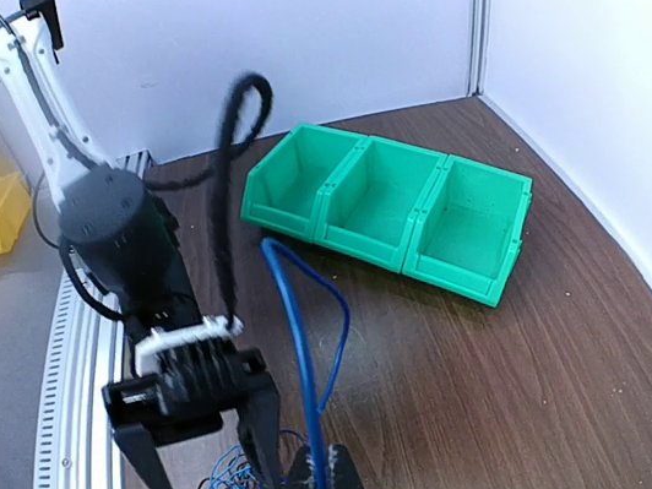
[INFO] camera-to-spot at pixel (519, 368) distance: 16.4 in
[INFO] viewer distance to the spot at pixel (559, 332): 17.2 in
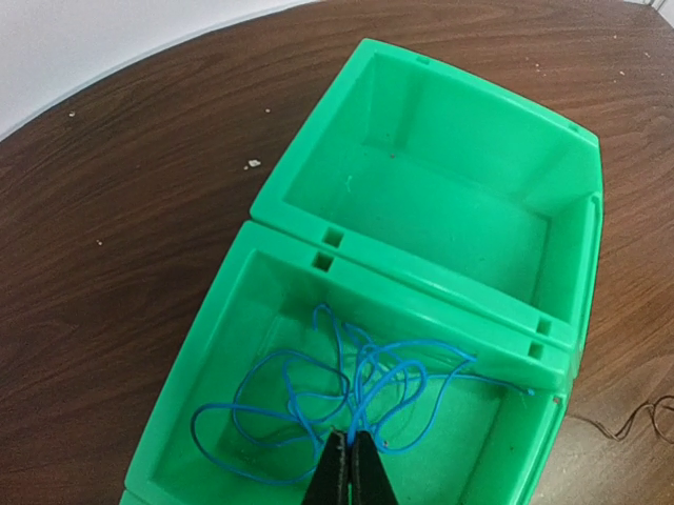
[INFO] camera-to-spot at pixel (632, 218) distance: 8.9 in
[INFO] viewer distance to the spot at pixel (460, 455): 7.0 in
